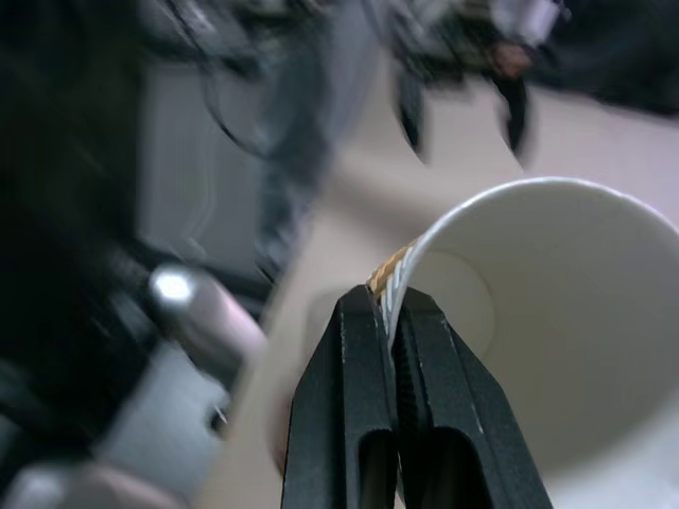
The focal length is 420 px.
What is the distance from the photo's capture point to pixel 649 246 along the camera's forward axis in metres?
0.083

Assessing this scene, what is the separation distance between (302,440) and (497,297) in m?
0.096

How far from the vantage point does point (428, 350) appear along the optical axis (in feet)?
0.221

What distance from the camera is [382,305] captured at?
0.255ft

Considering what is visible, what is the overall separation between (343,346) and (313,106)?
827 mm

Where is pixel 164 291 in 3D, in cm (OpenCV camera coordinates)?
(-21.3, 4.5, 52.9)

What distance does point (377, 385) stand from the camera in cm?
6.2

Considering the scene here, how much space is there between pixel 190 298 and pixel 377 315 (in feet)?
1.657

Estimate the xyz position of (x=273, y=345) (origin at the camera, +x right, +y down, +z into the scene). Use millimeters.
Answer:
(-50, 73, 344)

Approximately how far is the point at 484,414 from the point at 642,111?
0.842 metres

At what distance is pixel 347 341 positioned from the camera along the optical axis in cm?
6.7

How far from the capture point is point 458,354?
0.220 feet

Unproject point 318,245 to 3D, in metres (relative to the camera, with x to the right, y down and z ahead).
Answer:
(-0.016, -0.009, 0.407)

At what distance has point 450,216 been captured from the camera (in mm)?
78

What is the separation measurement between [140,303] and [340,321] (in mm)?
512

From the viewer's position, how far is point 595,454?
9.6cm

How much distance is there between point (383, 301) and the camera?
3.07 inches

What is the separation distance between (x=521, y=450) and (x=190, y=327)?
1.715 ft
